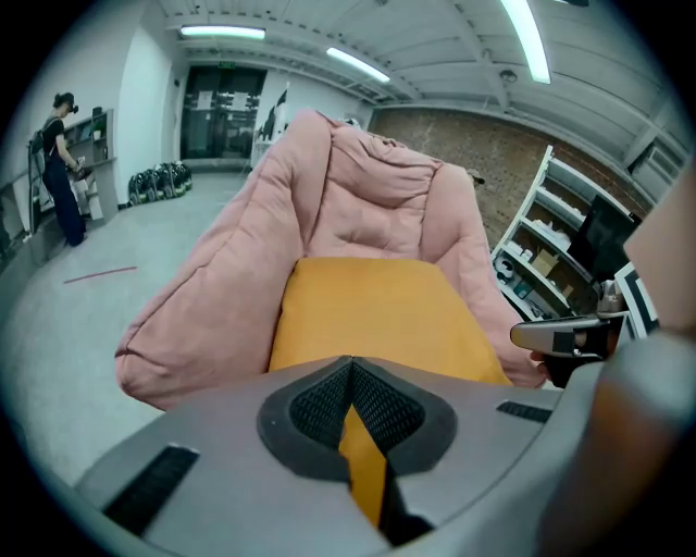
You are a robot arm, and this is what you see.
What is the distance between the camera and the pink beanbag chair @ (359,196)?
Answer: Roughly 471mm.
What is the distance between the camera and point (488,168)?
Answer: Roughly 1952mm.
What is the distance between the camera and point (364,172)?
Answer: Roughly 437mm.
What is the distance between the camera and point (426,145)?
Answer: Roughly 2784mm.
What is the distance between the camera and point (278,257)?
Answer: Roughly 257mm.
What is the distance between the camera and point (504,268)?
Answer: Roughly 1780mm.
